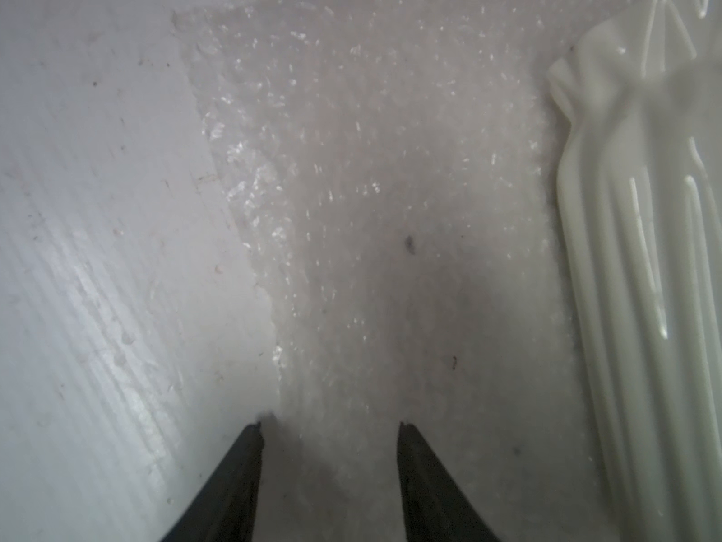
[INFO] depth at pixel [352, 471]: 106 mm
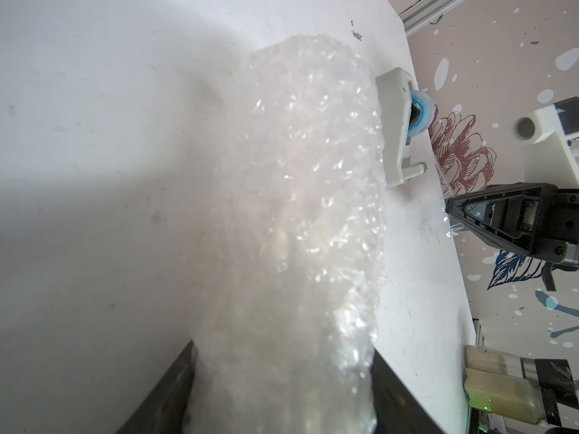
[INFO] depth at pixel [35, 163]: 69 mm
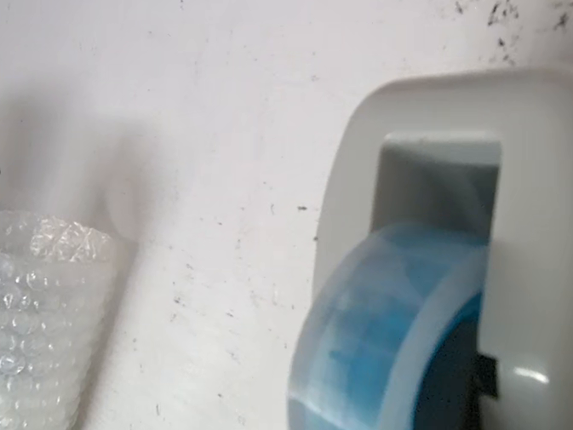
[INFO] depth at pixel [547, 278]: 68 mm
